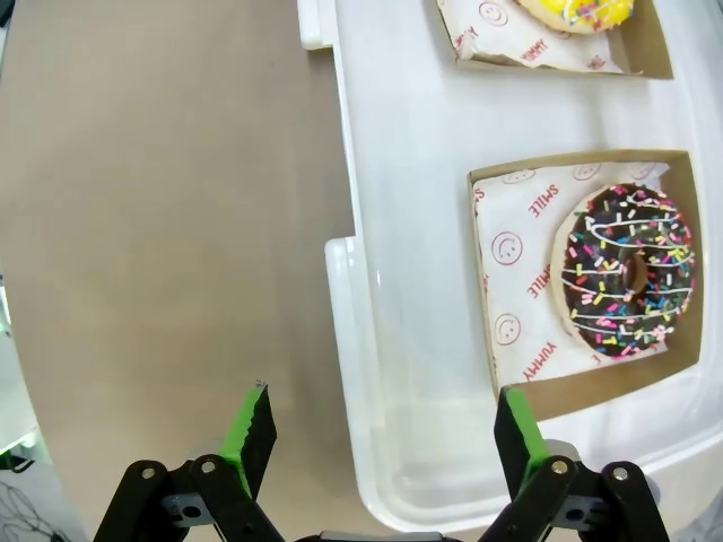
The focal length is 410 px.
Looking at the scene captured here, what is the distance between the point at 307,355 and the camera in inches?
8.98

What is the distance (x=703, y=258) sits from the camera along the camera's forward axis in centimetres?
17.9

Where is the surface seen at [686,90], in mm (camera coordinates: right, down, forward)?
(222, -130, 195)

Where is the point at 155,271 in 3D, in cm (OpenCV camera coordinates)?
(-12.3, -0.5, 22.3)

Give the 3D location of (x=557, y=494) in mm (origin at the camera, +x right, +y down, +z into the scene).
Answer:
(43, 47, 75)

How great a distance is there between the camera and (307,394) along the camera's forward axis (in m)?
0.23

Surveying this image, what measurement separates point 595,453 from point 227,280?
26.0cm

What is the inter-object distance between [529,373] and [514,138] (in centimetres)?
13.2

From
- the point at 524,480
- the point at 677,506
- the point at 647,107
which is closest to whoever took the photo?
the point at 524,480

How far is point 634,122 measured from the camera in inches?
7.86

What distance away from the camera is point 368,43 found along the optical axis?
7.65 inches

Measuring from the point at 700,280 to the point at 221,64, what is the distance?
0.31 meters

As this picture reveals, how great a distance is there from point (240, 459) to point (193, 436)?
16.2cm

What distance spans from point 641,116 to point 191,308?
29.9 centimetres

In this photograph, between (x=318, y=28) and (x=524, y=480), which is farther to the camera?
(x=318, y=28)

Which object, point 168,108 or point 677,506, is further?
point 677,506

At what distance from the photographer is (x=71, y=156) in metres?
0.21

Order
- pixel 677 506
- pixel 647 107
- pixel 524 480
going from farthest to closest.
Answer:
pixel 677 506 → pixel 647 107 → pixel 524 480

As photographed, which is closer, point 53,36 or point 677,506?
point 53,36

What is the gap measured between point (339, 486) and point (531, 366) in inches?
5.53

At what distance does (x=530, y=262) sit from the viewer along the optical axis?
0.21 m

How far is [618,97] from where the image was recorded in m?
0.20

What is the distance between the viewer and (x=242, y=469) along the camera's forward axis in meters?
0.10
